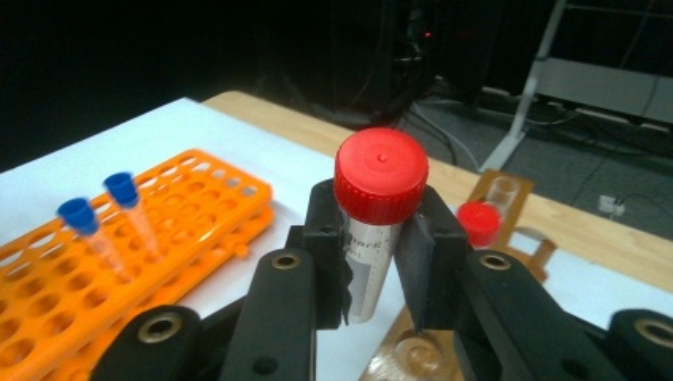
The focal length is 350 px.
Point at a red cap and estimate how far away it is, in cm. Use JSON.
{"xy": [381, 161], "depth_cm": 6.5}
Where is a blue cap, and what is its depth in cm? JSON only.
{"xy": [75, 211], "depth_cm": 19.6}
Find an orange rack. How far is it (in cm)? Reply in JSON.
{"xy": [69, 304], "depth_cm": 22.3}
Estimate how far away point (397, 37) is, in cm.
154.3
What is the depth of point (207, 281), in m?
0.295
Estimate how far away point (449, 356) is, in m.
0.158
